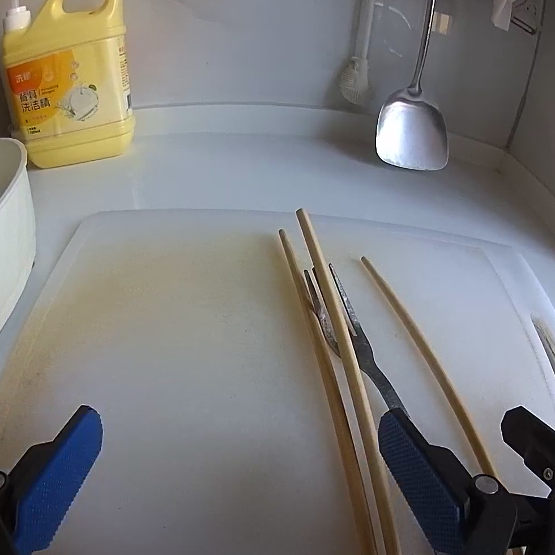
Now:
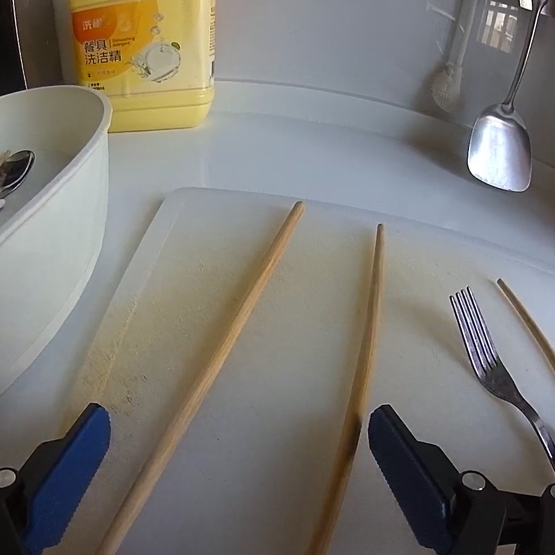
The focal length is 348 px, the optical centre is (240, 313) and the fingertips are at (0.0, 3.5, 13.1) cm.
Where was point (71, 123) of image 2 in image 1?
[3, 169]
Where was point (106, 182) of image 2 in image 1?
[32, 215]
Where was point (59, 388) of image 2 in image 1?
out of view
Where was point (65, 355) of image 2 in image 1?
[4, 351]
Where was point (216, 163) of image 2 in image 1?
[144, 184]
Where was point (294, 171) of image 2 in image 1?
[211, 183]
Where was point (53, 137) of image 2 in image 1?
out of view
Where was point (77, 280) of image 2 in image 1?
[10, 292]
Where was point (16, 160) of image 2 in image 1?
out of view
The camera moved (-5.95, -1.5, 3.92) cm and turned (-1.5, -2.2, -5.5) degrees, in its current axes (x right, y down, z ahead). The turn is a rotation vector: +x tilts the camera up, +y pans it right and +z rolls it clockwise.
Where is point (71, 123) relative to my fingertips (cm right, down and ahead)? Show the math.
In image 1: (3, 169)
Lens distortion: too large to triangulate
Estimated depth ≈ 20.7 cm
Right of the camera ≈ -12.5 cm
Down from the camera ≈ -14.0 cm
Offset = (right, down, depth) − fingertips = (-12.5, -14.0, 20.7) − (0.0, 3.5, 13.1) = (-12.5, -17.5, 7.6) cm
Would closing now pinch that exact spot? no
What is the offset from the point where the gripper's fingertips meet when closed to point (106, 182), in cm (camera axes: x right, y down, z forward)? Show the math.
In image 1: (32, 215)
Lens distortion: too large to triangulate
Estimated depth ≈ 16.6 cm
Right of the camera ≈ -7.2 cm
Down from the camera ≈ -6.9 cm
Offset = (right, down, depth) − fingertips = (-7.2, -6.9, 16.6) − (0.0, 3.5, 13.1) = (-7.2, -10.4, 3.5) cm
Would closing now pinch that exact spot? no
